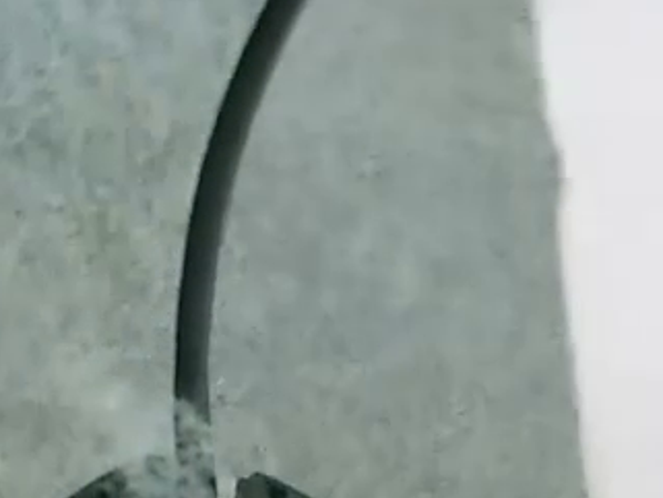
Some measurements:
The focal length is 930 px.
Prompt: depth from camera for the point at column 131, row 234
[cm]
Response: 35.5 cm

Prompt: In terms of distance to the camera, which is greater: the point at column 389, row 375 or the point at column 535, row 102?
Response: The point at column 535, row 102

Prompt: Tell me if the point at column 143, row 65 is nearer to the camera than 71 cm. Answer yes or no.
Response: Yes

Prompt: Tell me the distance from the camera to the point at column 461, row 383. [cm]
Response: 45.3 cm

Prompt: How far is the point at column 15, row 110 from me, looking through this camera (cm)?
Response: 33.6 cm

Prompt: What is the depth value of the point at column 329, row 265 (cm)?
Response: 42.1 cm

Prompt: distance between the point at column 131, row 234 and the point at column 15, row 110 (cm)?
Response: 6.1 cm

